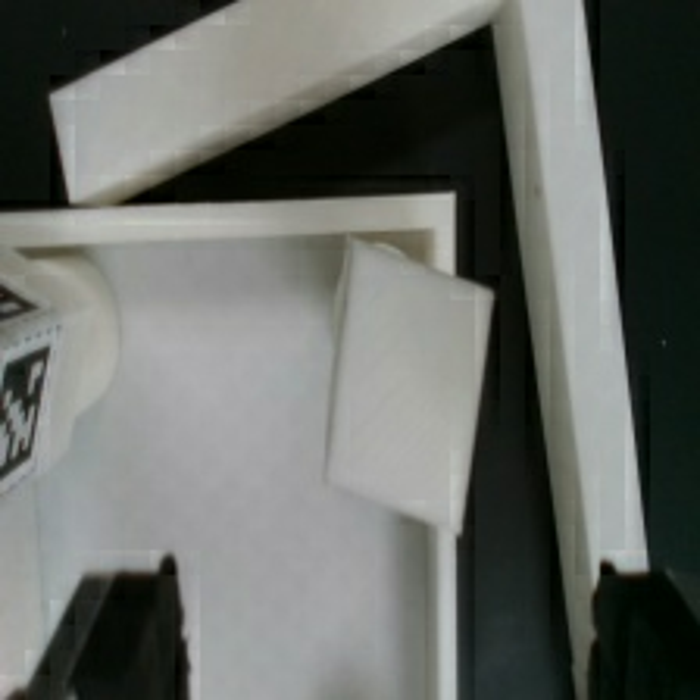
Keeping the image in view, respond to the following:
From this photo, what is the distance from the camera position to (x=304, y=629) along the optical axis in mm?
201

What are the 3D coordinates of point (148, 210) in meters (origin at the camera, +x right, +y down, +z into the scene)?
(-0.071, -0.026, 0.170)

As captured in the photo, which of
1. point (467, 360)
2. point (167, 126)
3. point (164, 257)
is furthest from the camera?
point (164, 257)

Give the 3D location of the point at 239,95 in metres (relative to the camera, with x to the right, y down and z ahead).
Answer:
(-0.038, -0.046, 0.161)

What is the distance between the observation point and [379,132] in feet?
0.63

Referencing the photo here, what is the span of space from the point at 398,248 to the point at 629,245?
9.3 centimetres

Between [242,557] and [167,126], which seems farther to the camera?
[242,557]

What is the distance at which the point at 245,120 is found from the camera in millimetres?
162

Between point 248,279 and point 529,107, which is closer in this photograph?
point 529,107

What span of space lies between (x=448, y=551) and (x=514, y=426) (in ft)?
0.15

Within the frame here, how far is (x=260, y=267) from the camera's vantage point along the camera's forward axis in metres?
0.19

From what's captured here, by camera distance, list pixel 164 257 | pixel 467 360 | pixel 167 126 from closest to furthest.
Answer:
pixel 467 360
pixel 167 126
pixel 164 257

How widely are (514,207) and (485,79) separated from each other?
0.099ft

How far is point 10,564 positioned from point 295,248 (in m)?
0.13

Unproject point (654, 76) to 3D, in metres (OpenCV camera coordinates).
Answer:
(0.117, -0.059, 0.194)

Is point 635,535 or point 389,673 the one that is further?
point 389,673

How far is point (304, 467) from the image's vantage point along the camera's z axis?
0.646 ft

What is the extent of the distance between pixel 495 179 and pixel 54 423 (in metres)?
0.16

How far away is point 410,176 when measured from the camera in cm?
19.3

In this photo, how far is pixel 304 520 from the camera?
0.651 ft

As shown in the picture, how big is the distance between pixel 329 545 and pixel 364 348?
10.5 centimetres

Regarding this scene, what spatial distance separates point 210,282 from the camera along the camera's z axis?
191 mm

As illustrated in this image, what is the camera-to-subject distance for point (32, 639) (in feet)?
0.64
